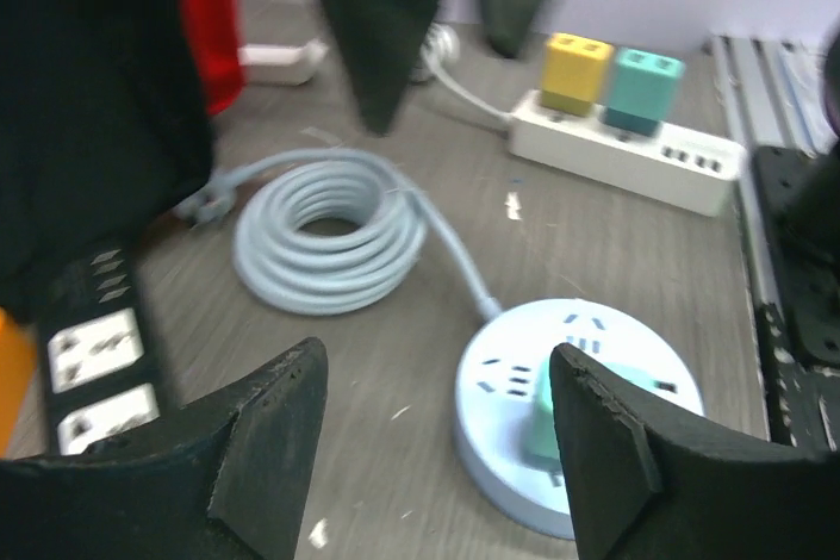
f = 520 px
<question>Tell me how wide the teal plug @ column 648, row 72 is. (in mm)</question>
<answer>about 41mm</answer>
<question>Tell me how far into the scene the teal plug @ column 648, row 72 sits, measured from the camera. (in mm)</question>
<answer>about 327mm</answer>
<question>How far off is the round white socket hub from whoever took this picture in mm?</question>
<answer>about 204mm</answer>
